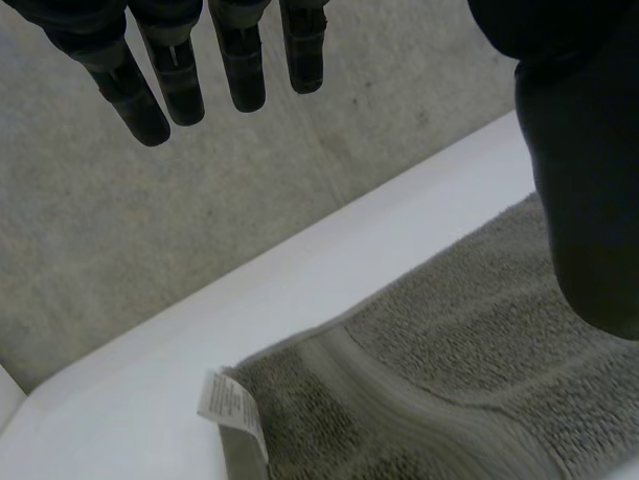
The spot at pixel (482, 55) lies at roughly 791mm from the camera.
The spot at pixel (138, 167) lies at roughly 605mm from the camera.
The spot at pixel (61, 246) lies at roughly 582mm from the camera.
